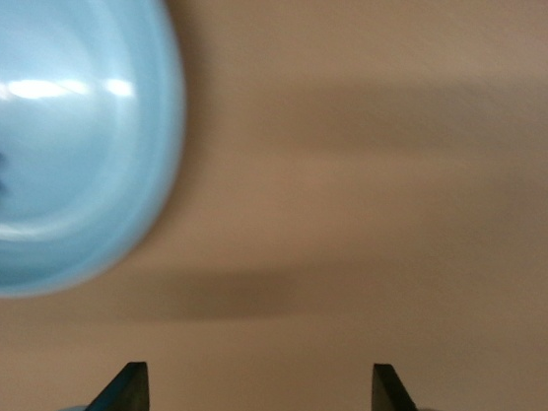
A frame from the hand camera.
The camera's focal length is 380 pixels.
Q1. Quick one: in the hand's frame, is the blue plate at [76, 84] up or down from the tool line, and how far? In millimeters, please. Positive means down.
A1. -135

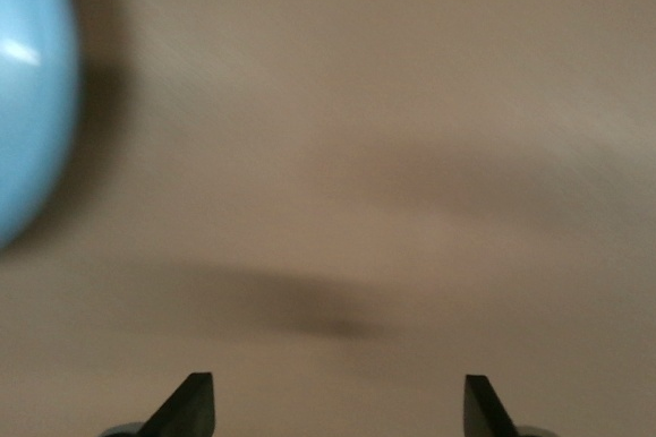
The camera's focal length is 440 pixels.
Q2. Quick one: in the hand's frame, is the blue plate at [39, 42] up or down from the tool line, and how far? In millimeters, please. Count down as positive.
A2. -138

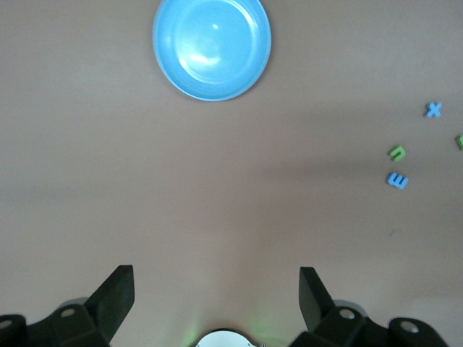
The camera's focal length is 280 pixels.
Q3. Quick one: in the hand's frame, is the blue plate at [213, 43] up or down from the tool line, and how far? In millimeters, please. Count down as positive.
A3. -269

